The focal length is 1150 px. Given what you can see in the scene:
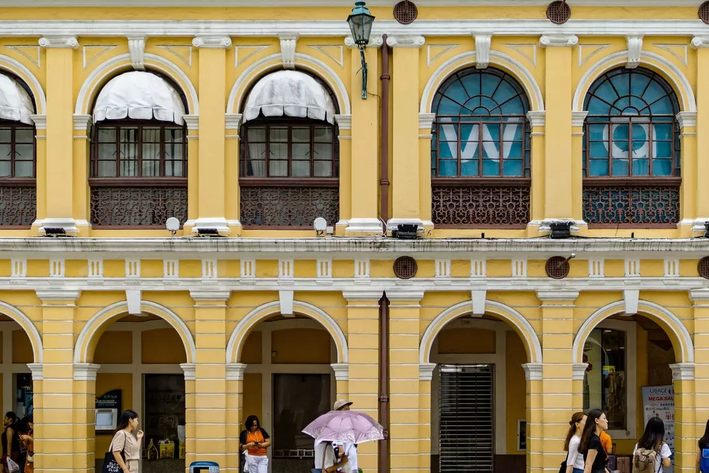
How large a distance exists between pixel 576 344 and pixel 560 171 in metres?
2.94

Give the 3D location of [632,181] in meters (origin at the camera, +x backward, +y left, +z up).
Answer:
(-19.50, -4.74, 0.95)

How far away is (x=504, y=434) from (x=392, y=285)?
4.56 metres

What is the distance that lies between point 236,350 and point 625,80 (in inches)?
320

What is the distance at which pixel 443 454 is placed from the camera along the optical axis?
22045mm

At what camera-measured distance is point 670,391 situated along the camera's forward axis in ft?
69.3

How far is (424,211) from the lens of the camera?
19.5 m

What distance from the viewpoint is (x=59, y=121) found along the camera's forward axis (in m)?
19.7

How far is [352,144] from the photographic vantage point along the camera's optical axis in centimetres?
1953

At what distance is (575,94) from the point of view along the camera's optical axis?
766 inches

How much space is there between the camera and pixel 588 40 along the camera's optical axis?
63.8ft

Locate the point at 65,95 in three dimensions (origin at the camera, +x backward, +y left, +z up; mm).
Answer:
(-19638, 4900, 2399)

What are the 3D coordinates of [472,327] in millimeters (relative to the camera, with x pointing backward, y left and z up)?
(-22144, -2272, -1757)

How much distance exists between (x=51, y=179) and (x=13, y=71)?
1.98 metres

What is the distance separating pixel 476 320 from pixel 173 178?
6.48 metres

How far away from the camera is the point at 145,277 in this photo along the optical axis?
19.5 meters

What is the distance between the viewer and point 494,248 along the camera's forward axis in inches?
751

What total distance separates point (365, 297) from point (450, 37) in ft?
15.2
